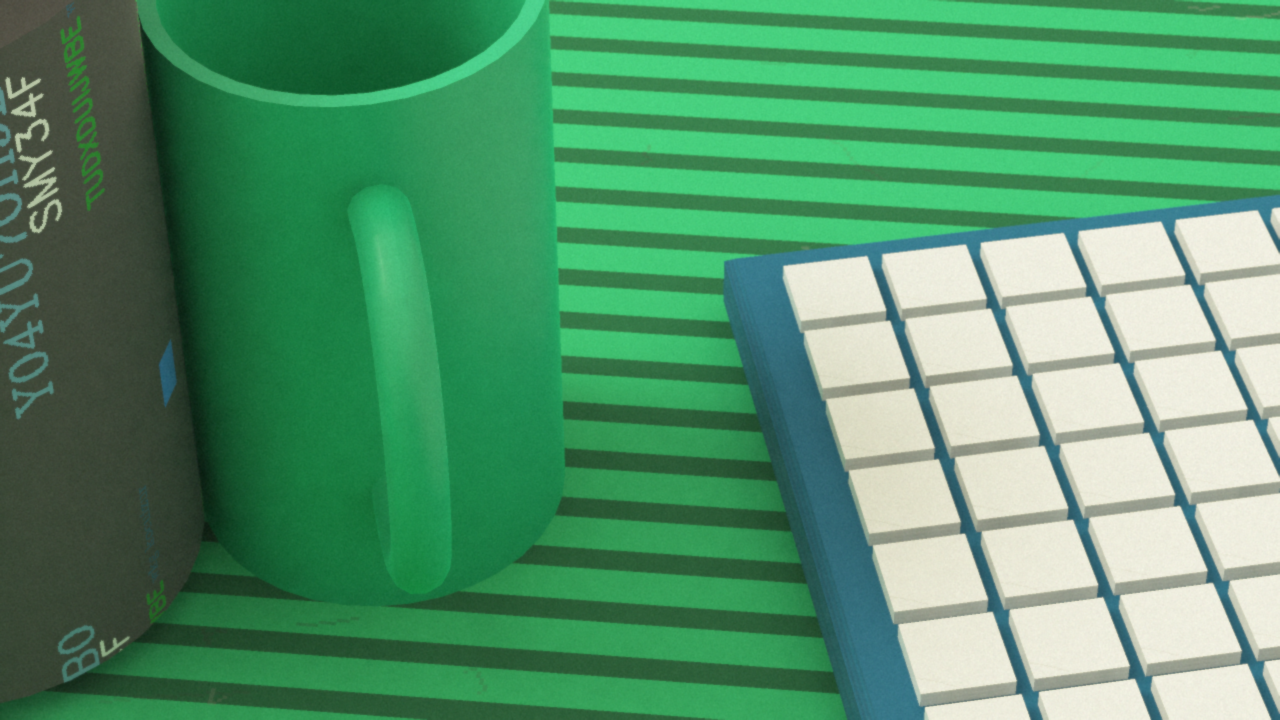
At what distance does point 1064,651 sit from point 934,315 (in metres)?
0.090

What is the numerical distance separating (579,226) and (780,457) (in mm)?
88

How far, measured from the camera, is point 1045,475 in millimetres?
578

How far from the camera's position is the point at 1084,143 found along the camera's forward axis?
2.222 feet

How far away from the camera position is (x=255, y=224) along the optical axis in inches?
20.76

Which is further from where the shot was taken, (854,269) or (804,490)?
(854,269)

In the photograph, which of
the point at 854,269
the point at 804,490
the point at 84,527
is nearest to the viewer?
the point at 84,527

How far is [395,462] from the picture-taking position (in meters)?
0.511

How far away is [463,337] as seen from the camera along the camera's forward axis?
546 mm

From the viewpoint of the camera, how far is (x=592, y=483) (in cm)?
60.3

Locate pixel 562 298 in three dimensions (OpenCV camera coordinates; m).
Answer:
(-0.015, -0.012, 0.642)

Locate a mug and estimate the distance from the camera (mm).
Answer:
(338, 227), 524 mm

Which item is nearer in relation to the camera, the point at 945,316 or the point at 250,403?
the point at 250,403

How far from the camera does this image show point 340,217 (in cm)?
52.3

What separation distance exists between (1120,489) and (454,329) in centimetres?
12.1

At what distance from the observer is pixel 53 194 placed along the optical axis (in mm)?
500

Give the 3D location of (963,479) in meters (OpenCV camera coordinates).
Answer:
(0.056, 0.021, 0.578)
